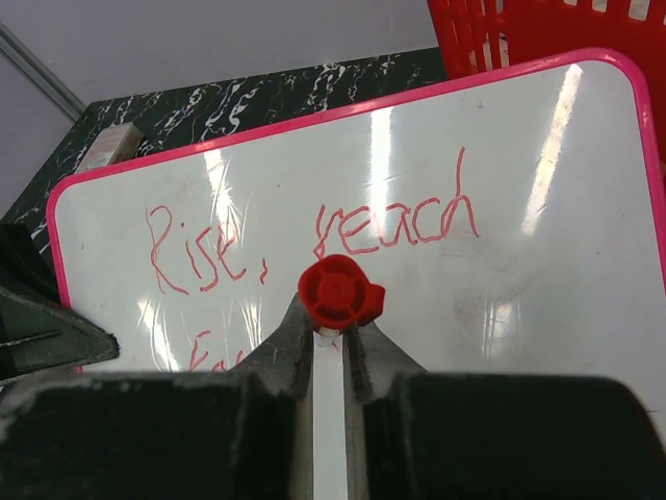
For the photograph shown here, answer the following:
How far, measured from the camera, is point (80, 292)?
265 mm

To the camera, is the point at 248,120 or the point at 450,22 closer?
the point at 450,22

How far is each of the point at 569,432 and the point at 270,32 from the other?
649mm

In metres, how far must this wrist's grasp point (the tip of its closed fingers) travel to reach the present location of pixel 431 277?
0.084

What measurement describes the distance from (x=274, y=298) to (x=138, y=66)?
63.7 centimetres

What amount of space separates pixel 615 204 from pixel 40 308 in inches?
12.96

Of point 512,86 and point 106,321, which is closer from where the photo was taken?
point 512,86

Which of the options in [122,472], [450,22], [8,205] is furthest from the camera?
[8,205]

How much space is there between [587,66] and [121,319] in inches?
11.69

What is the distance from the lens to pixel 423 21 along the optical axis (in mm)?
517

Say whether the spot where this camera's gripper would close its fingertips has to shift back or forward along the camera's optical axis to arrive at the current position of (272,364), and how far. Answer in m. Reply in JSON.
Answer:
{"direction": "back", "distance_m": 0.065}

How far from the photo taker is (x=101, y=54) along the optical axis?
0.678 m

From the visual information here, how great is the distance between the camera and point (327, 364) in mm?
228

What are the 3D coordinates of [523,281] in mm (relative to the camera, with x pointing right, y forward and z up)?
(94, 205, -14)

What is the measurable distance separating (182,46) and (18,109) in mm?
326

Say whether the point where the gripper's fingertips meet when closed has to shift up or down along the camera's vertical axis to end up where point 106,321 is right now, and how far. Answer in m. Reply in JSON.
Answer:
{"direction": "down", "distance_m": 0.024}

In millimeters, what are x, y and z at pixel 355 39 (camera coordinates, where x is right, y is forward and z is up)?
(25, 556, 296)

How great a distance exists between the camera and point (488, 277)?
0.209 m

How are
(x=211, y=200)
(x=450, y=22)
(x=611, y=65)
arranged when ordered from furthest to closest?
(x=450, y=22)
(x=211, y=200)
(x=611, y=65)

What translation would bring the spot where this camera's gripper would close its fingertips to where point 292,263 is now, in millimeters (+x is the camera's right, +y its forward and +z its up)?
(-23, 83, 15)

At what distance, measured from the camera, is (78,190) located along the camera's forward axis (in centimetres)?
26.2

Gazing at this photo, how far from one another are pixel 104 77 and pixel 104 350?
65.5 cm

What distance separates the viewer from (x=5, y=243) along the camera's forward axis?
10.72 inches

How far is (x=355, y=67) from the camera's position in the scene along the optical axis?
0.568 metres

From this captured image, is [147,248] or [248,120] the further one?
[248,120]

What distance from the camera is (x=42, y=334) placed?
253 millimetres

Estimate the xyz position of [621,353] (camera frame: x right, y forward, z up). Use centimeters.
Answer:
(13.8, 19.5, -4.8)
